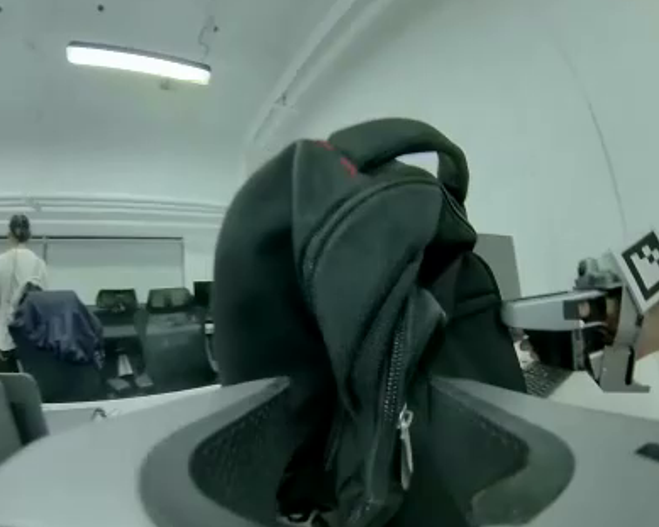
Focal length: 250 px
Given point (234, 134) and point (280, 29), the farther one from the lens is point (234, 134).
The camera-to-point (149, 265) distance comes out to 2.7m.
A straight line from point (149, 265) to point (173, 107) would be 1.8m long.
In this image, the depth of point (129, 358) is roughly 1.7m.
